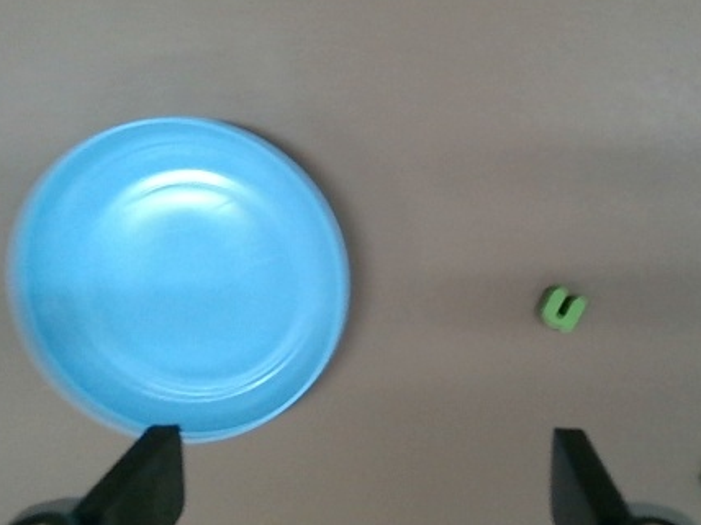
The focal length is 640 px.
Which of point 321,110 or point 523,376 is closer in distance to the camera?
point 321,110

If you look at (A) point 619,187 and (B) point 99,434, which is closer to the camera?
(A) point 619,187

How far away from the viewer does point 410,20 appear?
37.2 centimetres

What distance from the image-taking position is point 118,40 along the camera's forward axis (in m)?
0.39

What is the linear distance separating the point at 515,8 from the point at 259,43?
156 millimetres

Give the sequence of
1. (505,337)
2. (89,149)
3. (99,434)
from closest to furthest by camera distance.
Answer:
(89,149) < (505,337) < (99,434)

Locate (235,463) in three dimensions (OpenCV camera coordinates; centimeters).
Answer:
(-7.5, 13.3, 43.6)

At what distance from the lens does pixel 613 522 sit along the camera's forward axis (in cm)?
11.3

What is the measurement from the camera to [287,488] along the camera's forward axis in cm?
43.7

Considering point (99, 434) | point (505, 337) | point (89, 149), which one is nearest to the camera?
point (89, 149)

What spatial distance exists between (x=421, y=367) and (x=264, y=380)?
100 mm

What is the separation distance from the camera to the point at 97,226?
40.4 cm

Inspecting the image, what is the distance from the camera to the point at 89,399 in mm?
412

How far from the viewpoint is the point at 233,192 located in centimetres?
39.3

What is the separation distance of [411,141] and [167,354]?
205 millimetres

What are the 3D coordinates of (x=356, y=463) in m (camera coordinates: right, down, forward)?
(0.005, 0.133, 0.431)

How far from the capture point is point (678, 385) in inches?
16.01

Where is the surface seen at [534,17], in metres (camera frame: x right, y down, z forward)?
(0.111, -0.148, 0.367)

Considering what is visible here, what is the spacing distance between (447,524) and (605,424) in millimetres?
126

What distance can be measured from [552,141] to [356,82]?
0.415 feet

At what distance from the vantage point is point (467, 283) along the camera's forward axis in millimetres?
403

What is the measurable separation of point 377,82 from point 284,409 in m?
0.21

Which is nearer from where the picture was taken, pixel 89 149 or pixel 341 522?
pixel 89 149
